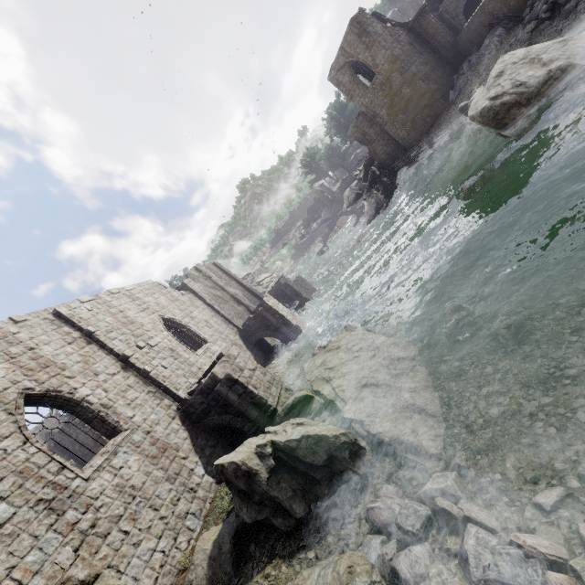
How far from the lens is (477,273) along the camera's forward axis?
10.5 m

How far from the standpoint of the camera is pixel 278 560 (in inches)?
257

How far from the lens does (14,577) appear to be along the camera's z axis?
607 cm

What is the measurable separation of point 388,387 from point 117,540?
8277mm

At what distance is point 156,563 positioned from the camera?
7.75 m

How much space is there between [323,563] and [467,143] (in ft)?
75.5

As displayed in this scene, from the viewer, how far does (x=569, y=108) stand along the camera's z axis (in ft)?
38.2

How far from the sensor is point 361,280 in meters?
21.0

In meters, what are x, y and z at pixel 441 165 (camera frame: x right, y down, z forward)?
(11.60, -9.89, 22.84)

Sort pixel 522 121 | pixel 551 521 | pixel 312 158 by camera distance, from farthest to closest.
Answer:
pixel 312 158
pixel 522 121
pixel 551 521

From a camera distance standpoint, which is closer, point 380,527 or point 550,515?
point 550,515

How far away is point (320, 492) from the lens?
704cm

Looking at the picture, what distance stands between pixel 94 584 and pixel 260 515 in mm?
3364

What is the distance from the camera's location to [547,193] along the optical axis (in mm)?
10672

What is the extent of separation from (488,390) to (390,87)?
30.4 meters

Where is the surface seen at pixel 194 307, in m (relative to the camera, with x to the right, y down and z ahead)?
(-6.91, 1.06, 20.56)

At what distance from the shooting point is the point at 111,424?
10102 millimetres

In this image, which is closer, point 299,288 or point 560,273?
point 560,273

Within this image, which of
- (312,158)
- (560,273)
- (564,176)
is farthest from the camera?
(312,158)

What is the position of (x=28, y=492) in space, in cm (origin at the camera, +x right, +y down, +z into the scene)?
(-656, 497, 727)

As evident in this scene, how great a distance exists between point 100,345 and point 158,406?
142 inches

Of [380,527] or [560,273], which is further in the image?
[560,273]

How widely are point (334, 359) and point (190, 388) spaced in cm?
673
